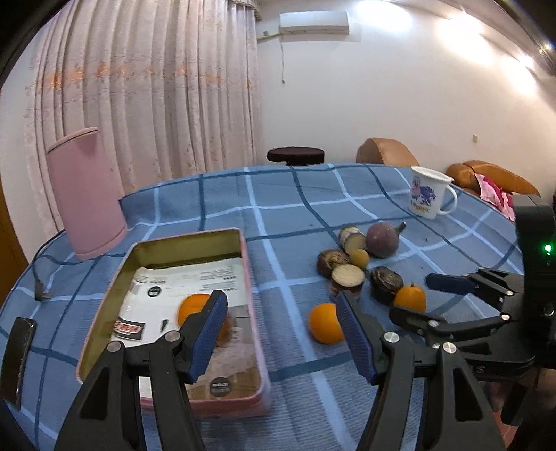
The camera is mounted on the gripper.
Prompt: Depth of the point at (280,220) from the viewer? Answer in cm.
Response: 36.6cm

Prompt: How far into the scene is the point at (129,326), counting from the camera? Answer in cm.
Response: 16.8cm

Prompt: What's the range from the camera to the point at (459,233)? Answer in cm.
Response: 31.9cm

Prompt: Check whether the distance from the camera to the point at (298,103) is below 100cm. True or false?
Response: false

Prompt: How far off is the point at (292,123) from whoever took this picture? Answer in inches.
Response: 92.6in

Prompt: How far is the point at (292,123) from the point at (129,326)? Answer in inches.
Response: 105.3in

